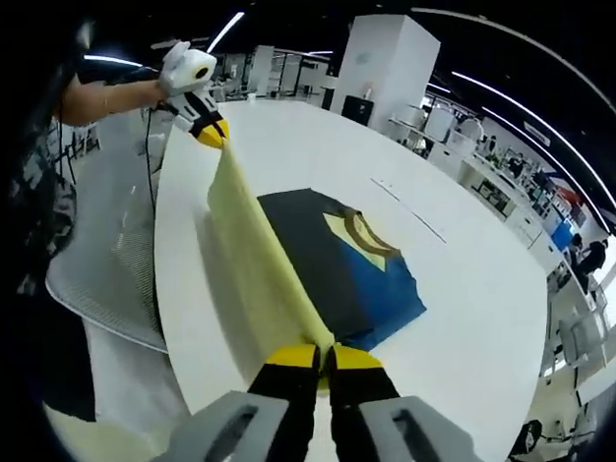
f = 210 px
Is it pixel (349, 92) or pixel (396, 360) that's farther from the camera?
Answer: Pixel (349, 92) is further away.
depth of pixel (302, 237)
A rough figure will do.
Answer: It's about 34 cm away.
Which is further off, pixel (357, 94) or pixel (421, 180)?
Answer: Pixel (357, 94).
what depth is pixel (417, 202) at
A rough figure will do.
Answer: Somewhere near 54 cm.
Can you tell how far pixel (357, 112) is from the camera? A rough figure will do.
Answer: It's roughly 241 cm from the lens.
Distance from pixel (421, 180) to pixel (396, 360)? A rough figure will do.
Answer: Close to 68 cm.
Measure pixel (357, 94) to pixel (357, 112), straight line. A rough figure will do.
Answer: Straight line: 40 cm.
